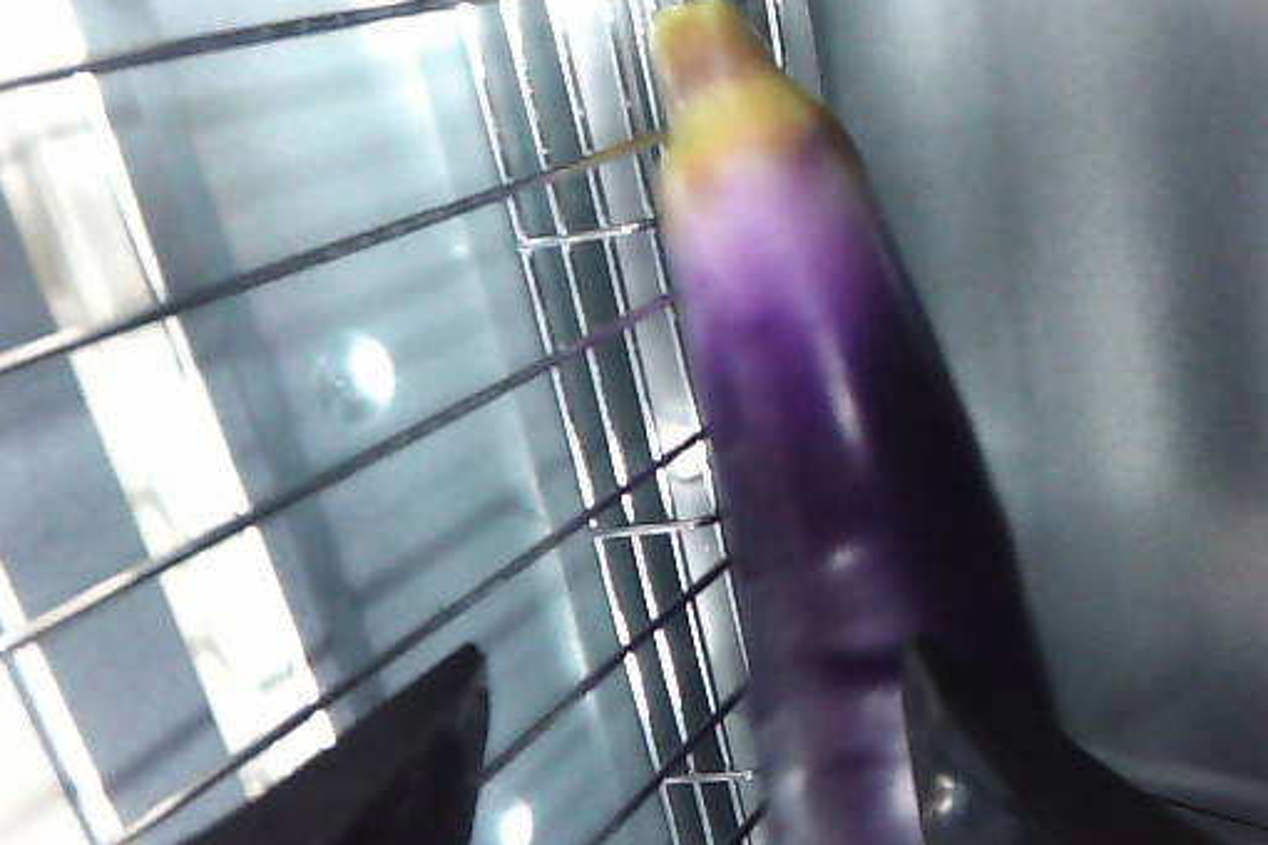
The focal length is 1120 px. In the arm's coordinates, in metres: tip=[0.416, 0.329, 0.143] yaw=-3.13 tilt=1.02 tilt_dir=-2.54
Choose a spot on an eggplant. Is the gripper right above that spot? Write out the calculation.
Eggplant: pixel (811, 438)
Spot straight below the gripper: (158, 630)
Error right in the picture ≈ 0.012 m
Error up in the picture ≈ 0.028 m
Picture right, in the arm's axes = (cos(yaw), sin(yaw)) = (cos(-3.13), sin(-3.13)) = (-1.000, -0.012)
Picture up, in the arm's axes = (-sin(yaw), cos(yaw)) = (0.012, -1.000)
Move = error right * picture right + error up * picture up = 0.012 * (-1.000, -0.012) + 0.028 * (0.012, -1.000) = (-0.012, -0.028) m
Target = tip + move = (0.416, 0.329) + (-0.012, -0.028) = (0.404, 0.301) m
Distance to move = sqrt((-0.012)^2 + (-0.028)^2) = 0.030 m
Lined up (within 0.02 m)? 0.030 >= 0.02, so no
